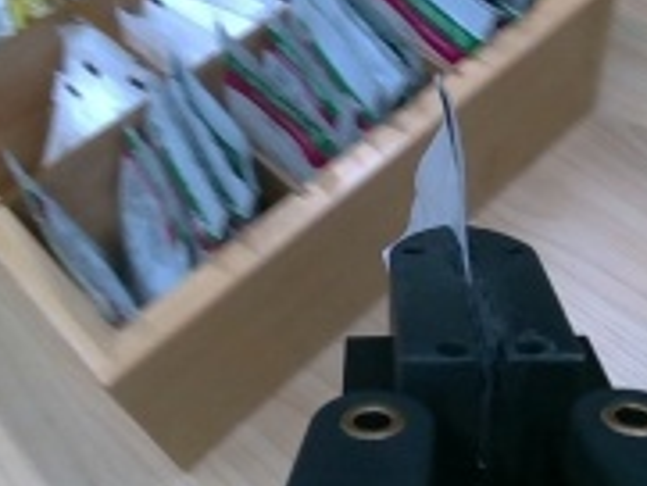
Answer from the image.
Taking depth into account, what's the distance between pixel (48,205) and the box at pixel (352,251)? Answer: 0.098 metres
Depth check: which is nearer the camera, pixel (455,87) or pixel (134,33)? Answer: Pixel (455,87)
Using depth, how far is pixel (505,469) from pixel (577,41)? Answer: 0.243 metres
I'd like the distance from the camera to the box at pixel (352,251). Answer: 0.264 metres
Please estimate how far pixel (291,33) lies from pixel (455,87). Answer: 0.063 metres
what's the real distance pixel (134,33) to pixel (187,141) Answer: 0.077 metres
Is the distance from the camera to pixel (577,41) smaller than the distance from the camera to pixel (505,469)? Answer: No
